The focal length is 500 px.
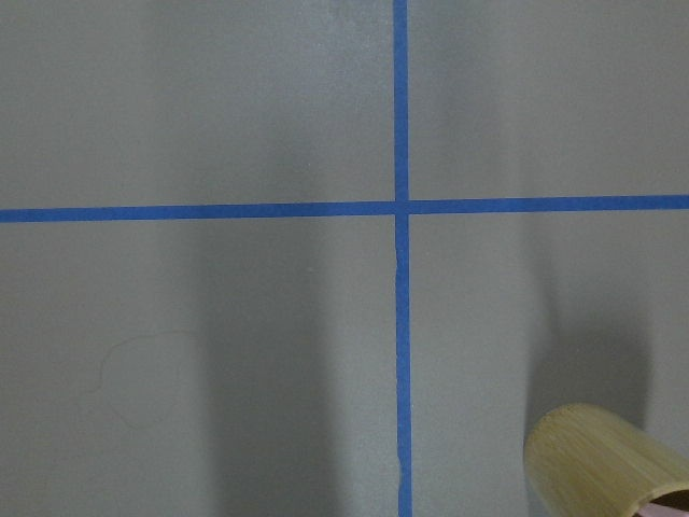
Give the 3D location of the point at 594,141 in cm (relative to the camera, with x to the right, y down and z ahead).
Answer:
(17.5, -8.1, 35.0)

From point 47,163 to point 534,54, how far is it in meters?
0.366

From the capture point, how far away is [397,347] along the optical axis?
0.361 m

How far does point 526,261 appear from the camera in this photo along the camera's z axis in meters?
0.354

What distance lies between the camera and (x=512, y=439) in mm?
356

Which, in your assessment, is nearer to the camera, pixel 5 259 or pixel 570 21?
pixel 570 21

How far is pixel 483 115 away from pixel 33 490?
43.9 cm

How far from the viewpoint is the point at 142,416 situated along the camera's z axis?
373 mm

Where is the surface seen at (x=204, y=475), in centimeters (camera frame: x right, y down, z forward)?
(-10.6, 16.3, 37.1)

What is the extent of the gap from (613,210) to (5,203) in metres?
0.447

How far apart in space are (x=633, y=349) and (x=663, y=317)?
31 millimetres

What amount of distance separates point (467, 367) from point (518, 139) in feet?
0.547

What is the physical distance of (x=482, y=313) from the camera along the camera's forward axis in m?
0.357

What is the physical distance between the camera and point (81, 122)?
0.372 meters

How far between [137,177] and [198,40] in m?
0.111

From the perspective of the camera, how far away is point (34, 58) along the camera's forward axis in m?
0.374

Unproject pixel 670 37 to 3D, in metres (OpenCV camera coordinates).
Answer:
(0.227, -0.154, 0.346)

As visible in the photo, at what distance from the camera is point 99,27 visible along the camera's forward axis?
37.1 cm

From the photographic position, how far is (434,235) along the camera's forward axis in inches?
14.09
